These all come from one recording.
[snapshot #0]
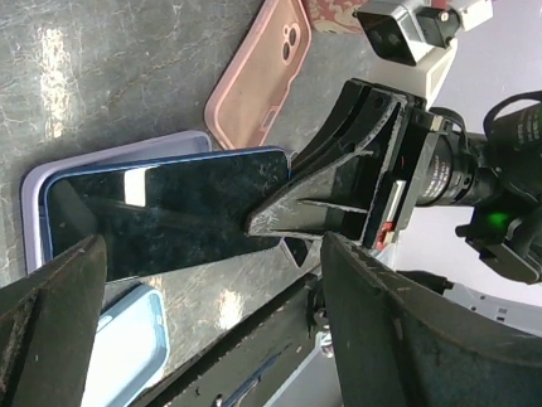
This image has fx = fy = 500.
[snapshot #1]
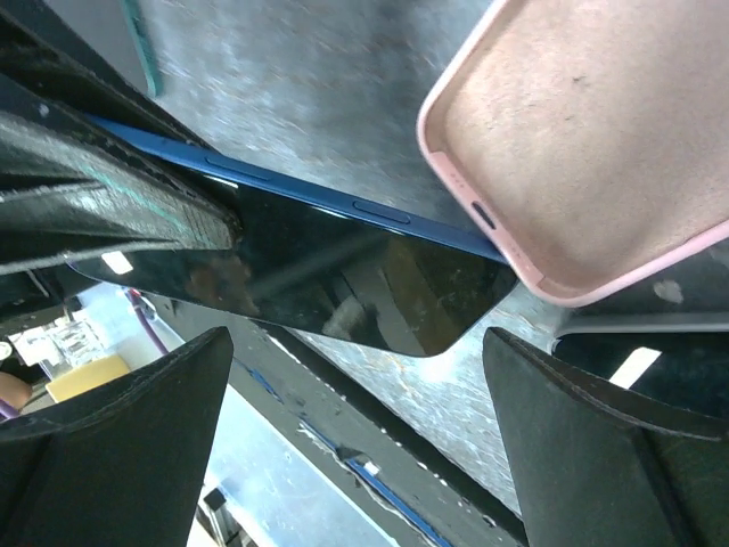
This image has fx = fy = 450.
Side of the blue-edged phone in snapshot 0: left.
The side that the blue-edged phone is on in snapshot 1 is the left.
